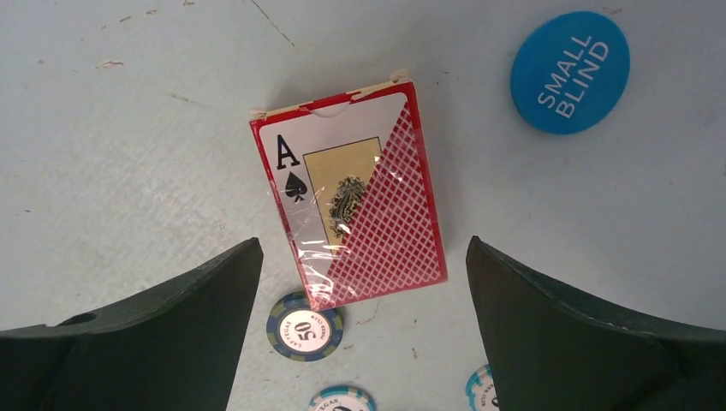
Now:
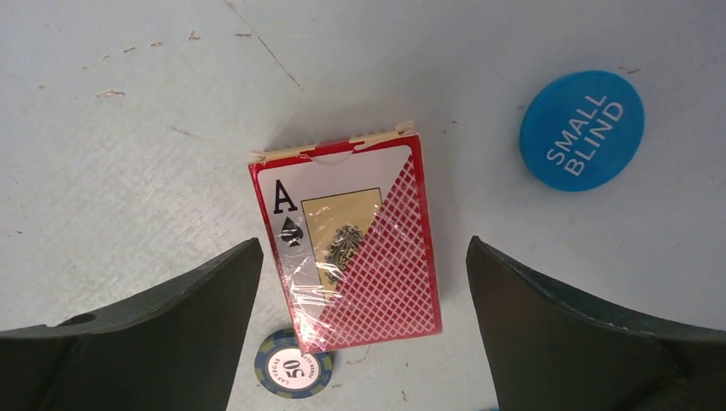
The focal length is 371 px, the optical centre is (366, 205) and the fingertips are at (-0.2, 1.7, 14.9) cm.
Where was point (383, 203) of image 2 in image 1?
[383, 152]
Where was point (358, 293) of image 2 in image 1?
[364, 245]
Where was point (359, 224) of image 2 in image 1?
[361, 175]
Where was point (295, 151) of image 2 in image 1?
[295, 106]
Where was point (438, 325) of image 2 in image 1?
[444, 273]
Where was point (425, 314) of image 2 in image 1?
[431, 262]
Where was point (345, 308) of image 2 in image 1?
[352, 261]
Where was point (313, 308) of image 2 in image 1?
[321, 263]
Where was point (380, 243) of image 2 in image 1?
[382, 193]
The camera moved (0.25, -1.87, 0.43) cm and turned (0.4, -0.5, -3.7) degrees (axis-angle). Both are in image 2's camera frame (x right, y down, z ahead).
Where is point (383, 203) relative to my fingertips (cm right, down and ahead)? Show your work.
Same point in image 1: (383, 152)
Lens distortion: small
Corrected for the turn = (383, 152) rotated by (-0.4, 0.5, 3.7) degrees = (390, 156)
Parallax in y = 156 - 203 = -47 px
Pixels from centre = 156 - 205 = -49 px
Depth = (focal length * move down - pixels from centre * move ahead) / parallax = (371 * (-1.87) - (-49) * 0.43) / (-47) = (-693.77 - (-21.07)) / (-47) = -672.7 / (-47) = 14.3 cm
Right of the camera = (x - centre x) * depth / focal length = (383 - 366) * 14.3 / 371 = 0.7 cm
Down from the camera = (y - centre y) * depth / focal length = (203 - 205) * 14.3 / 371 = -0.1 cm
Offset = (right, down, depth) - fingertips = (0.7, -0.1, 14.3) - (-0.2, 1.7, 14.9) = (0.9, -1.8, -0.6) cm
Between the fingers? maybe
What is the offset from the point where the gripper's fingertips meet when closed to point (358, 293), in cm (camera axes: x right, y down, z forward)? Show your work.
Same point in image 1: (364, 245)
Lens distortion: small
Corrected for the turn = (364, 245) rotated by (-0.4, 0.5, 3.7) degrees = (365, 248)
Parallax in y = 248 - 293 = -45 px
Pixels from centre = 248 - 205 = 43 px
Depth = (focal length * move down - pixels from centre * move ahead) / parallax = (371 * (-1.87) - 43 * 0.43) / (-45) = (-693.77 - 18.49) / (-45) = -712.26 / (-45) = 15.8 cm
Right of the camera = (x - centre x) * depth / focal length = (358 - 366) * 15.8 / 371 = -0.3 cm
Down from the camera = (y - centre y) * depth / focal length = (293 - 205) * 15.8 / 371 = 3.7 cm
Offset = (right, down, depth) - fingertips = (-0.3, 3.7, 15.8) - (-0.2, 1.7, 14.9) = (-0.1, 2.0, 0.9) cm
Between the fingers? no
